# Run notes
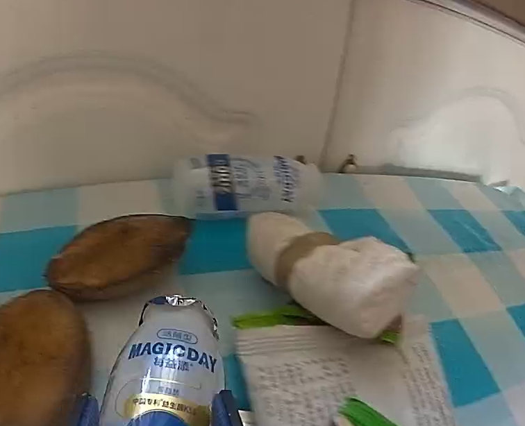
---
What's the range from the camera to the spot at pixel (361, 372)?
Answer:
0.163 meters
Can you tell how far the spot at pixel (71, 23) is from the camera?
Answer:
0.227 meters
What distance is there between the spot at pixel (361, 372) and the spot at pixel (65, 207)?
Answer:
0.211 meters
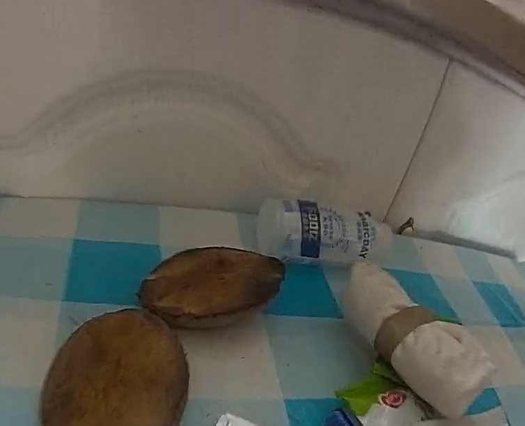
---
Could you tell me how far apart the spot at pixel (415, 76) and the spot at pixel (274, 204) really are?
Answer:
0.156 meters
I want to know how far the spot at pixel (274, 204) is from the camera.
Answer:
0.270 meters
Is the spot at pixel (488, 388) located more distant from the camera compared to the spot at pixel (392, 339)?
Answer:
yes
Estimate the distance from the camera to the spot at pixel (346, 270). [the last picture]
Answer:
0.300 meters
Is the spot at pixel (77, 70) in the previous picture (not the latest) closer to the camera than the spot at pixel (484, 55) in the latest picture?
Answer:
yes
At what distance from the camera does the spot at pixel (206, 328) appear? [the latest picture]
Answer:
0.216 meters
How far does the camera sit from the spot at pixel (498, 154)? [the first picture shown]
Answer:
0.458 meters
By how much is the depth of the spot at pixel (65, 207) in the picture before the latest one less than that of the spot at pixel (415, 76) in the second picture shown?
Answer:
0.040 meters
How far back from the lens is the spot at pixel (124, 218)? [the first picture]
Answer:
0.228 meters
